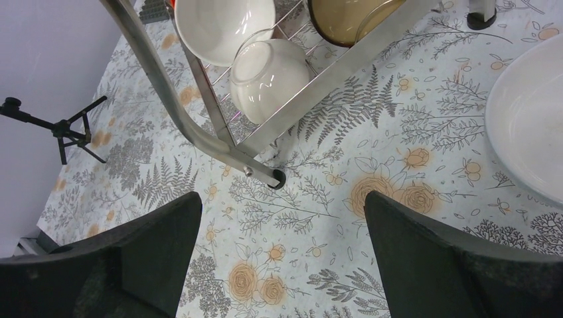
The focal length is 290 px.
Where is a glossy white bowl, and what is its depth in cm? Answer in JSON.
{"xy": [268, 71], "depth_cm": 27.9}
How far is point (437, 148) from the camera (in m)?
0.259
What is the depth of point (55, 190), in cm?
66.0
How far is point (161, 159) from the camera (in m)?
0.476
